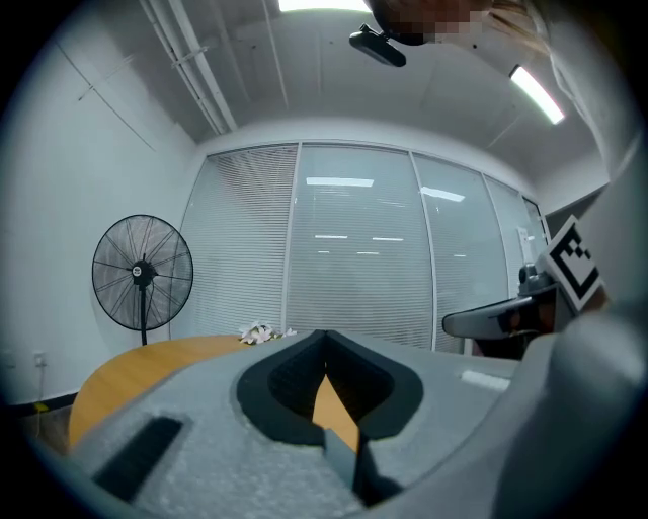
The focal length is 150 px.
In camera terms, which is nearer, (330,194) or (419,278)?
(419,278)

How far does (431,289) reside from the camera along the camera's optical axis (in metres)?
1.01

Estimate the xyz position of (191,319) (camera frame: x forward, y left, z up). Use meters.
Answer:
(0.942, 1.066, -0.513)

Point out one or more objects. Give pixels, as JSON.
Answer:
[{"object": "standing fan", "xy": [142, 271]}]

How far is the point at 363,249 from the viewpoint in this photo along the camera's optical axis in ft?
3.51

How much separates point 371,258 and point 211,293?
4.026ft

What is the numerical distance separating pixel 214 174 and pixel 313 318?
162.2 cm

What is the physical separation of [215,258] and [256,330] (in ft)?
2.86

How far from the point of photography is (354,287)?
101.7cm

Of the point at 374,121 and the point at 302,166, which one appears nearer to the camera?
the point at 302,166

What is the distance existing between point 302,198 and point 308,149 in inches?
22.14

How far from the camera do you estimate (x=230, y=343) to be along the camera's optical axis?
0.63 m

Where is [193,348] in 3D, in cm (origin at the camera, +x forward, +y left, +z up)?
(48.3, 57.2, -40.4)

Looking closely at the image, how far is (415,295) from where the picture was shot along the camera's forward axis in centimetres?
100.2

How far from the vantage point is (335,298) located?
39.45 inches

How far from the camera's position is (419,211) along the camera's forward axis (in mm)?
1139

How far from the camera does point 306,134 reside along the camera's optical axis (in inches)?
51.31

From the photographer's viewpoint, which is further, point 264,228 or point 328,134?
point 328,134
